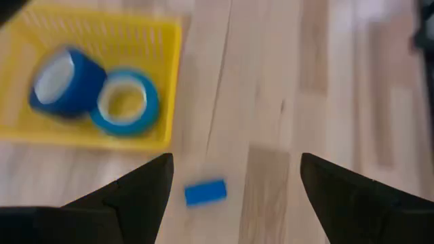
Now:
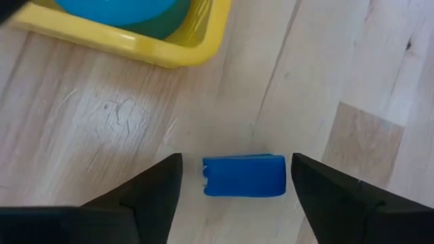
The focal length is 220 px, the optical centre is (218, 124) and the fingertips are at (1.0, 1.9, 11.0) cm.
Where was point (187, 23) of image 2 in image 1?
[158, 129]
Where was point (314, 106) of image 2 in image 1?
[235, 148]
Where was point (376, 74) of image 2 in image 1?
[267, 126]
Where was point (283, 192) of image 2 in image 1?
[225, 195]
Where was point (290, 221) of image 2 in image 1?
[233, 209]
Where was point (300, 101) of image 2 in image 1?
[227, 147]
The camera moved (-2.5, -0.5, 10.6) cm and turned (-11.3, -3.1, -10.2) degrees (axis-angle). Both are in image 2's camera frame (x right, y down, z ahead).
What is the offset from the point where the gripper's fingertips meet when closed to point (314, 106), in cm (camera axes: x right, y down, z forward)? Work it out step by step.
Match in image 1: (235, 148)
Lens distortion: small
With the camera's turn undone = (235, 148) rotated by (11.3, 3.1, 10.2) degrees = (246, 108)
Shift in x = 246 - 314 = -68 px
Pixels from centre = 246 - 218 = 28 px
Depth = (focal length * move right - pixels from centre * move ahead) / shift = (220 * (-2.5) - 28 * 10.6) / (-68) = (-550 - 296.8) / (-68) = -846.8 / (-68) = 12.5 cm
Right of the camera = (x - centre x) * depth / focal length = (314 - 218) * 12.5 / 220 = 5.5 cm
Down from the camera = (y - centre y) * depth / focal length = (106 - 124) * 12.5 / 220 = -1.0 cm
From the fingertips = (right, down, depth) - fingertips = (5.5, -1.0, 12.5) - (1.0, 1.9, 11.0) = (4.5, -2.9, 1.5) cm
Between the fingers? no
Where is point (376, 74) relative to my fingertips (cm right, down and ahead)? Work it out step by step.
Match in image 1: (267, 126)
Lens distortion: small
With the camera's turn undone = (267, 126) rotated by (11.3, 3.1, 10.2) degrees = (283, 92)
Shift in x = 283 - 376 = -93 px
Pixels from centre = 283 - 218 = 65 px
Depth = (focal length * move right - pixels from centre * move ahead) / shift = (220 * (-2.5) - 65 * 10.6) / (-93) = (-550 - 689) / (-93) = -1239 / (-93) = 13.3 cm
Right of the camera = (x - centre x) * depth / focal length = (376 - 218) * 13.3 / 220 = 9.6 cm
Down from the camera = (y - centre y) * depth / focal length = (74 - 124) * 13.3 / 220 = -3.0 cm
From the fingertips = (right, down, depth) - fingertips = (9.6, -3.0, 13.3) - (1.0, 1.9, 11.0) = (8.6, -4.9, 2.3) cm
Between the fingers? no
